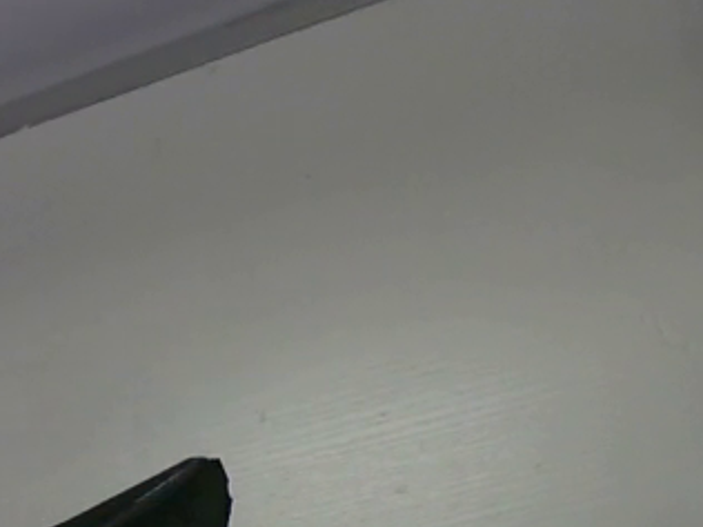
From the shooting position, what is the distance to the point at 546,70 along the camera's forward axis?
0.45m

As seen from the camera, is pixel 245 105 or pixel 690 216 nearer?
pixel 690 216

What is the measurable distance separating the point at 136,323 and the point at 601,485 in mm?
269

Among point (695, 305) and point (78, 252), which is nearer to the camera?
point (695, 305)

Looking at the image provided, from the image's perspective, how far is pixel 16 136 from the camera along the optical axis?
22.92 inches

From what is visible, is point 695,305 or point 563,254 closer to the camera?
point 695,305

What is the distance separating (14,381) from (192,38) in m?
0.22

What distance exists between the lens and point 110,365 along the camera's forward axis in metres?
0.50

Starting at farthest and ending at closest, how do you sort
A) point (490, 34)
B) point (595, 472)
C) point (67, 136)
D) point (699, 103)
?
1. point (67, 136)
2. point (490, 34)
3. point (699, 103)
4. point (595, 472)

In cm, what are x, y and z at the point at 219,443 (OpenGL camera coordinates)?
(-6.7, -9.3, -45.6)

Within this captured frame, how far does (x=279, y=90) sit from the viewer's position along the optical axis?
51.1 cm

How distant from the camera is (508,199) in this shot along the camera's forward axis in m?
0.43

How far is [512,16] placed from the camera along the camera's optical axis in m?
0.47

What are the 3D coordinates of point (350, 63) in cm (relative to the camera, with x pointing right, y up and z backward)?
(0.1, 10.8, -49.7)

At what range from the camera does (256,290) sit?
47.6 centimetres

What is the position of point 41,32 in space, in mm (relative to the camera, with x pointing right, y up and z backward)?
(-178, 133, -557)

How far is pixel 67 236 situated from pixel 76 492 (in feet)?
0.49

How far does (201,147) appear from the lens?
0.52 meters

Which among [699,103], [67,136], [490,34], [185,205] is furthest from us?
[67,136]

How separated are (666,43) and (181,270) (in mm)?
281

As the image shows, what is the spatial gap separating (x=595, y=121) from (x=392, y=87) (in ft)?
0.37

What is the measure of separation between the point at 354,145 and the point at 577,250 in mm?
137

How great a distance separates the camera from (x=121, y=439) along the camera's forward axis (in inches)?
18.98
